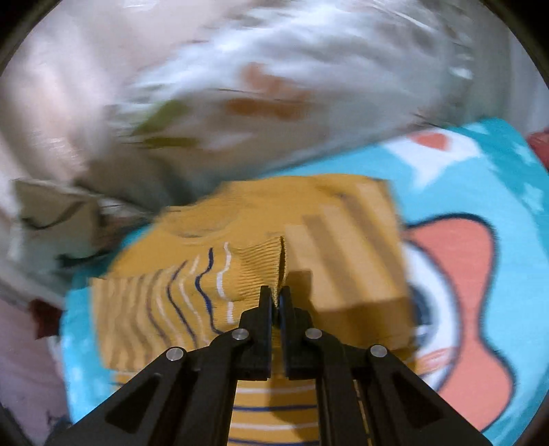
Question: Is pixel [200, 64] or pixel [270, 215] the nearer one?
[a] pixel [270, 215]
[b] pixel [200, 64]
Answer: b

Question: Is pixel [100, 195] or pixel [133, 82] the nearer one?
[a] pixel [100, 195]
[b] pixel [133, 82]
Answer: b

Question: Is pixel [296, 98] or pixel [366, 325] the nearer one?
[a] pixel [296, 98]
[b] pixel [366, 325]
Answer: b

